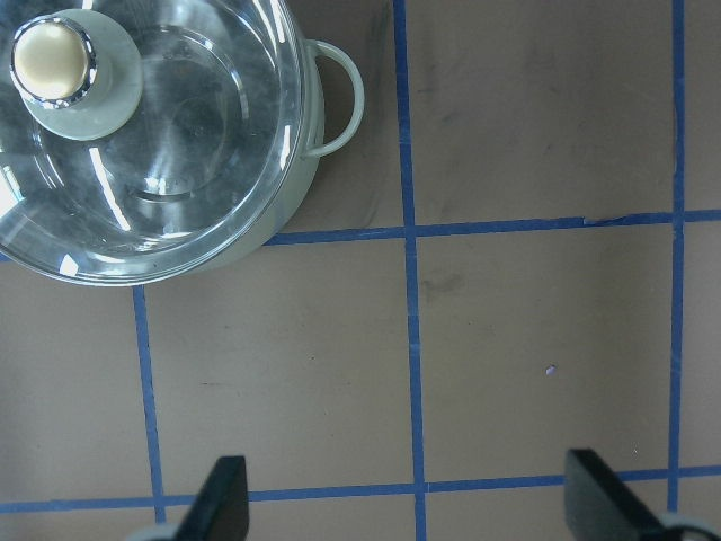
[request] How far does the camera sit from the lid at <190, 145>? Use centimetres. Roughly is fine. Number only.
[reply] 38
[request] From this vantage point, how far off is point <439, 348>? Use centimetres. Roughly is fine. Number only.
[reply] 47
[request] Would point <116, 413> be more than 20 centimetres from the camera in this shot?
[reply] Yep
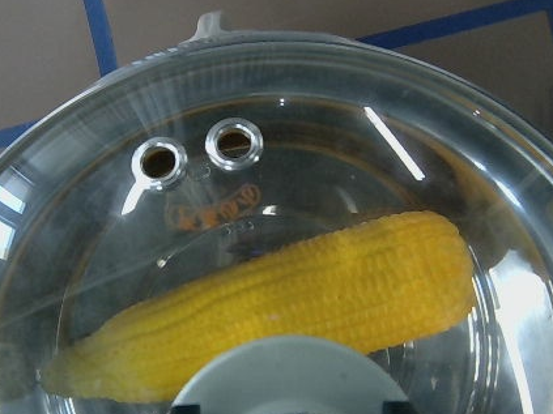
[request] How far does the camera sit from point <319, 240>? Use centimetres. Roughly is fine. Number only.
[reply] 24
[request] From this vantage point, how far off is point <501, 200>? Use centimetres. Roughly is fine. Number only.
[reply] 21
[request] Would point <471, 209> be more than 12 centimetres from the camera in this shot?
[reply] Yep
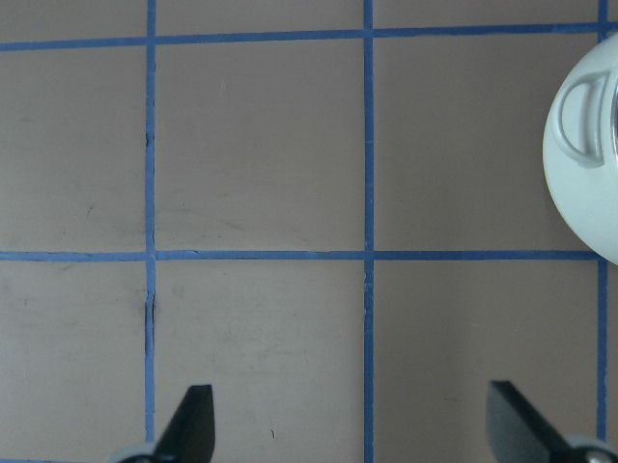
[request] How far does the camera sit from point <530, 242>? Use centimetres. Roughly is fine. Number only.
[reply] 46
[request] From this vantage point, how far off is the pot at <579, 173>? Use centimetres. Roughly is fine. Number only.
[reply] 38
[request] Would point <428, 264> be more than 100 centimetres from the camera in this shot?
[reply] Nope
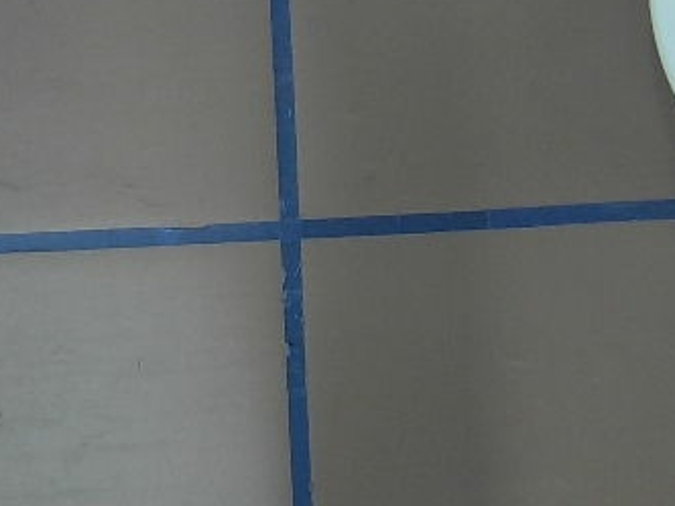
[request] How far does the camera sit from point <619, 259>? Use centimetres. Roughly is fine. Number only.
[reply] 48
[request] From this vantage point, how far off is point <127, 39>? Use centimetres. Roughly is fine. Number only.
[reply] 45
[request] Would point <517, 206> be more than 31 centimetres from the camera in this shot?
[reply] Yep
